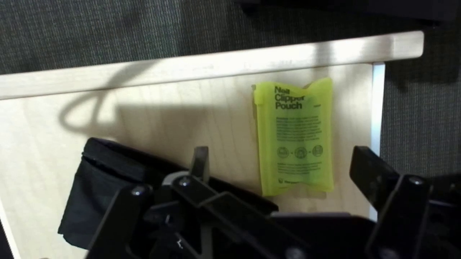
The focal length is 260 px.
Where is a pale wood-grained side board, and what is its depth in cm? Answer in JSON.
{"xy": [36, 144], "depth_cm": 22.2}
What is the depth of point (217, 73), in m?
0.206
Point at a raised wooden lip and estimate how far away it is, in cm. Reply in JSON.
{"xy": [216, 65], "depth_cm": 20.4}
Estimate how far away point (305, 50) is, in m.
0.201
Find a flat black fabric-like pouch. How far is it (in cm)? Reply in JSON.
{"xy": [95, 181], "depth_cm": 19.5}
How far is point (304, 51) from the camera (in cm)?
20.1
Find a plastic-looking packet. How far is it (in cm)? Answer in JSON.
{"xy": [295, 138], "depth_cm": 20.2}
